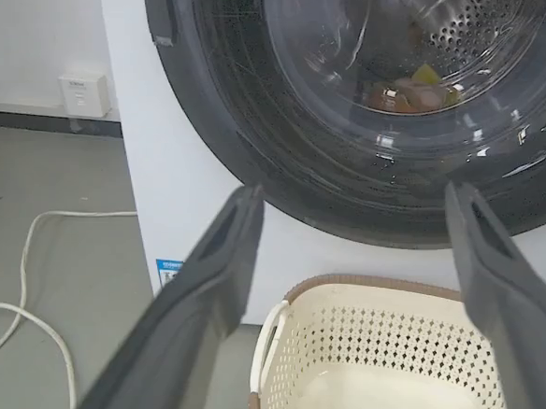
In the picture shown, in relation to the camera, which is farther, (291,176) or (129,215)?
(129,215)

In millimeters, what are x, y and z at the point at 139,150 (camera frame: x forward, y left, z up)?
(535, 144, 60)

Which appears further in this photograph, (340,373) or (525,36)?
(340,373)

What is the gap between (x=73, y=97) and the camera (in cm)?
115.7

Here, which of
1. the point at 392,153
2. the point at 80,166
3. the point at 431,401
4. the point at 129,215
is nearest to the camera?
the point at 392,153

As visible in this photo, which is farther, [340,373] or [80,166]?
[80,166]

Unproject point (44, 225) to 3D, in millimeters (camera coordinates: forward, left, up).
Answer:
(941, 419, -37)

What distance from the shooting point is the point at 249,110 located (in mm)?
455

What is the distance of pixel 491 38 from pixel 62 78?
1.008m

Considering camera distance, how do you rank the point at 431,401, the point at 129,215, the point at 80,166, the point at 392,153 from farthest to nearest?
the point at 80,166 → the point at 129,215 → the point at 431,401 → the point at 392,153

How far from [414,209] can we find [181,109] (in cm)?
26.6

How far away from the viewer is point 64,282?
2.675ft

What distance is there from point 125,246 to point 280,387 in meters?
0.441

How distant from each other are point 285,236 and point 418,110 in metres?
0.222

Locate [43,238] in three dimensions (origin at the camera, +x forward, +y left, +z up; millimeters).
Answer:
(909, 406, -59)

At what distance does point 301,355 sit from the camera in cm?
62.6

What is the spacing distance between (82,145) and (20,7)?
12.97 inches

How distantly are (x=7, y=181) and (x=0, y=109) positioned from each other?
0.284 meters

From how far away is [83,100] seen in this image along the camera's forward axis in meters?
1.154

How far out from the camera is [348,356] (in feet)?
2.097

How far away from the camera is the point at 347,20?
447mm

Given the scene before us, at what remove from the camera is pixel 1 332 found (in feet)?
2.426

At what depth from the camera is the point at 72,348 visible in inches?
27.89
